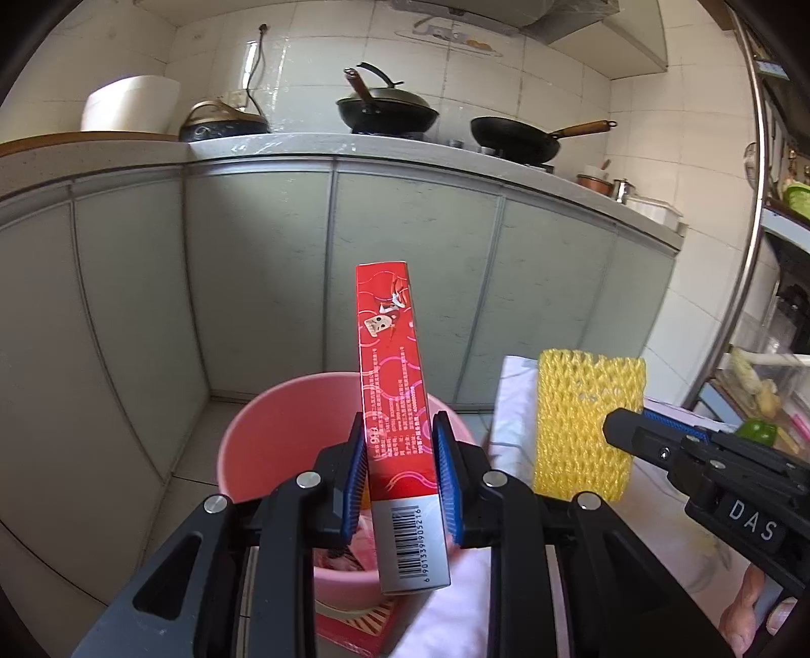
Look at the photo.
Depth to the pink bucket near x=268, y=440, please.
About 11.2 inches.
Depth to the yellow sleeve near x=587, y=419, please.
About 5.1 inches.
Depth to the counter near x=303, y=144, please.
About 21.4 inches.
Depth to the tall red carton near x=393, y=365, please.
About 4.6 inches.
